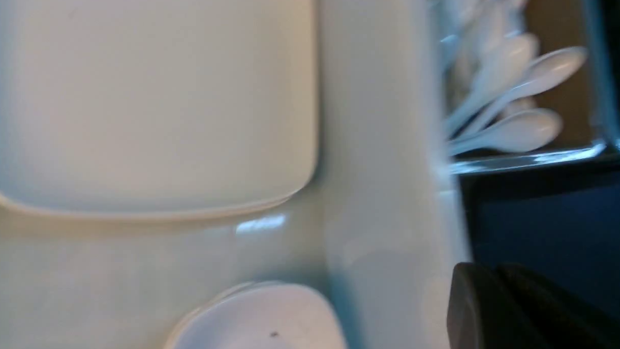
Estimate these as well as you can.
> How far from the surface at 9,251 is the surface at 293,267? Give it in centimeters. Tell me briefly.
~20.3 cm
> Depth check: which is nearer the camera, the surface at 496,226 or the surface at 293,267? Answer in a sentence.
Pretty sure it's the surface at 293,267.
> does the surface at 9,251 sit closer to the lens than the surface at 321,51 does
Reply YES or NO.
YES
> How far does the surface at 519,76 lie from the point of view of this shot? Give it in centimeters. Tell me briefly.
42.6 cm.
